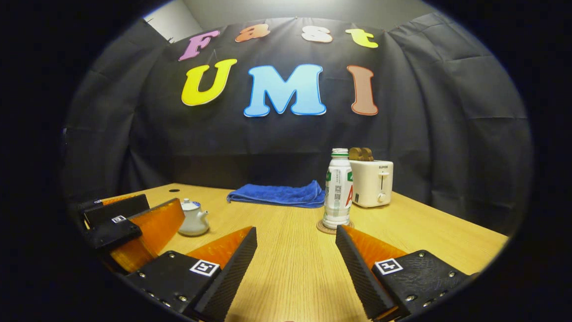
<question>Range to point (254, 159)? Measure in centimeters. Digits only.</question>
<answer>66.4</answer>
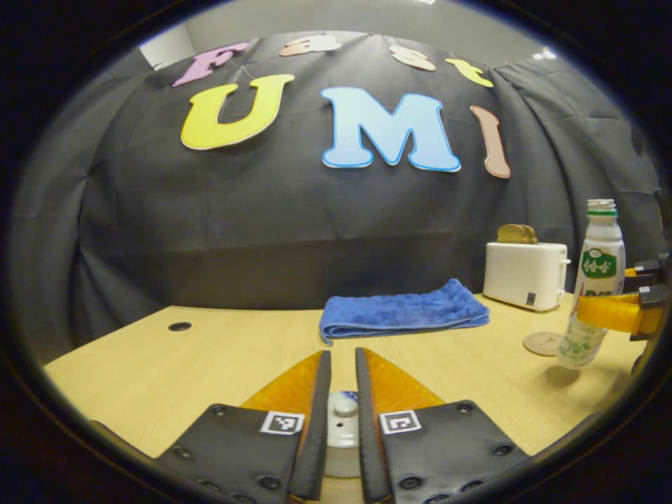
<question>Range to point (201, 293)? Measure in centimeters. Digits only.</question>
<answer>52.5</answer>
